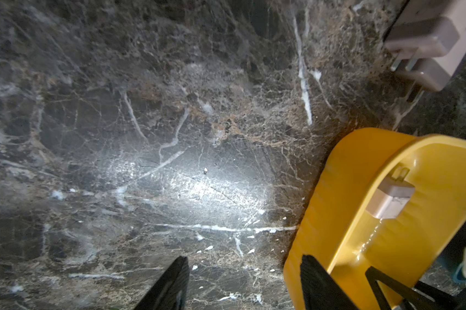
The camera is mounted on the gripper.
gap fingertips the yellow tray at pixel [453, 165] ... 235 mm.
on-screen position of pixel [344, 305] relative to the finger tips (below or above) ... Below.
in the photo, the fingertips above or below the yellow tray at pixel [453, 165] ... Below.
